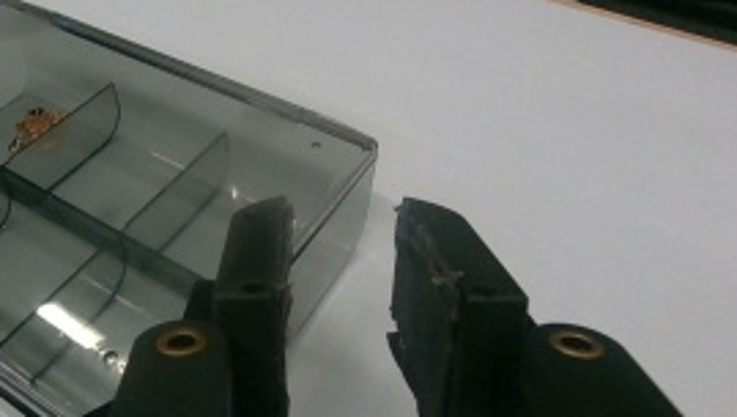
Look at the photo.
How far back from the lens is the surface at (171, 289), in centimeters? roughly 19.5 cm
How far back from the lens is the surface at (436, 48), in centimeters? roughly 32.5 cm
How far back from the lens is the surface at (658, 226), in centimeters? roughly 25.1 cm
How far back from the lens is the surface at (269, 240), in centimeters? roughly 9.0 cm
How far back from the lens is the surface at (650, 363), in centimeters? roughly 20.8 cm
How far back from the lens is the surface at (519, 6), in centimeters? roughly 36.1 cm
